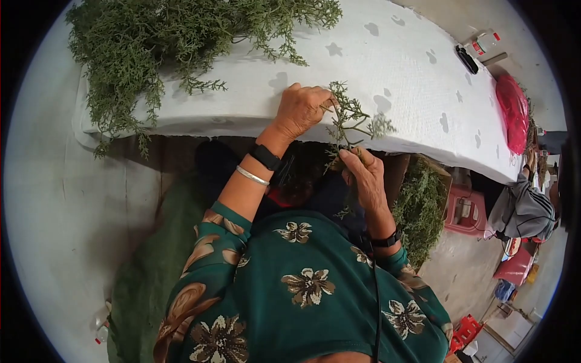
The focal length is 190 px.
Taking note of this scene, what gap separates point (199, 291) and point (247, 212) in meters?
0.17

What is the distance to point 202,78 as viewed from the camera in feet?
1.06

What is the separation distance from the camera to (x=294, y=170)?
0.81 metres

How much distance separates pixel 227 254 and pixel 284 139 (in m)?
0.21

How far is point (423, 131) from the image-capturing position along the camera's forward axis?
0.35 m

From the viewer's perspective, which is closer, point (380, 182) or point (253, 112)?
point (380, 182)

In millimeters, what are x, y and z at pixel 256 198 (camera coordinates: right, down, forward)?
(-58, 23, 328)

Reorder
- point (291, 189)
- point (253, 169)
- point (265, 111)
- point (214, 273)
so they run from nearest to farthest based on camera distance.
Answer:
1. point (214, 273)
2. point (253, 169)
3. point (265, 111)
4. point (291, 189)

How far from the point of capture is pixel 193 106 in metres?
0.33

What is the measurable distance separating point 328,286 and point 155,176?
1.26m

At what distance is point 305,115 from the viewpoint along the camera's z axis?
29.1cm

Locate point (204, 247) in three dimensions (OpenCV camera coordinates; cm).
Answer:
(-12.8, 9.5, 25.1)

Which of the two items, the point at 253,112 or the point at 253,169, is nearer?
the point at 253,169

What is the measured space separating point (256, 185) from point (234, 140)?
1.179ft

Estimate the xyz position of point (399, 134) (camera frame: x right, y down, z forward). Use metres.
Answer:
(0.247, -0.113, 0.352)

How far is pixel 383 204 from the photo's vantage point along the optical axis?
284mm

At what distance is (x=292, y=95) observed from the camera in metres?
0.29

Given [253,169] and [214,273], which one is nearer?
[214,273]

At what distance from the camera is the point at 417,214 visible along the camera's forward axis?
1.844 ft

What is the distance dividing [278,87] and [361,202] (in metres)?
0.27

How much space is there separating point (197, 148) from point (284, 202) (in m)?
0.46

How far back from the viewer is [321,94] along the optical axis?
289mm

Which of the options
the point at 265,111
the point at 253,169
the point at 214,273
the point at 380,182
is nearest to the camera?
the point at 214,273
